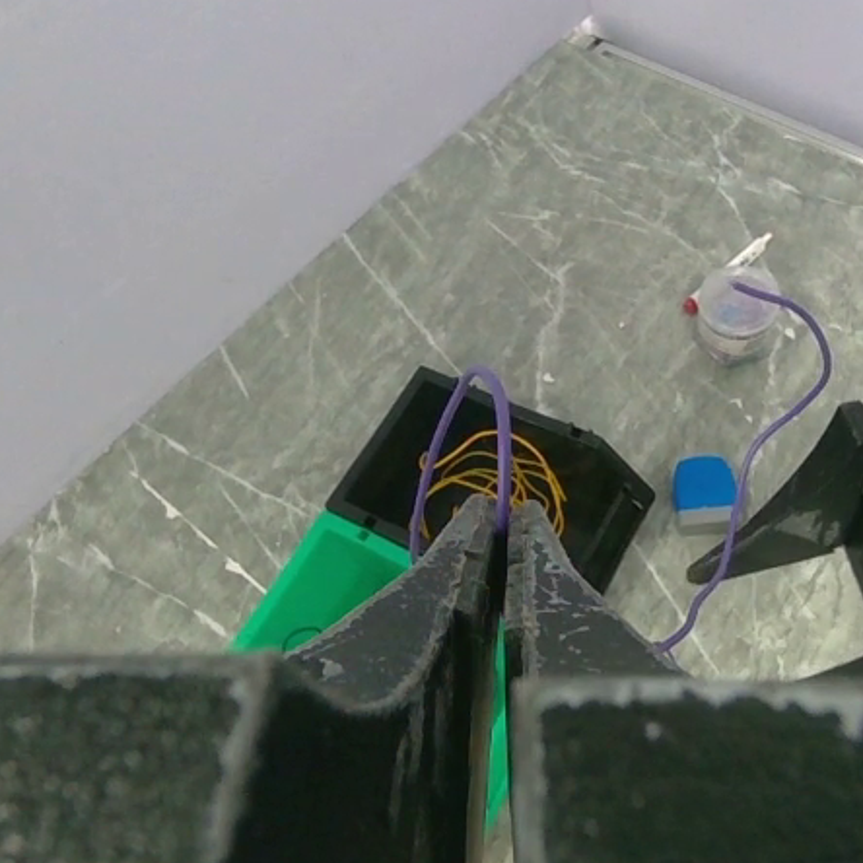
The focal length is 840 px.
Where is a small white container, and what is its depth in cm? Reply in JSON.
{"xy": [735, 319], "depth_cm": 62.2}
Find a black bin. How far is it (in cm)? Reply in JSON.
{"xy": [609, 494], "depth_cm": 58.3}
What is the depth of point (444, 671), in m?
0.07
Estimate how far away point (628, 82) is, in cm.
83.5
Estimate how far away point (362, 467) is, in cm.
55.4
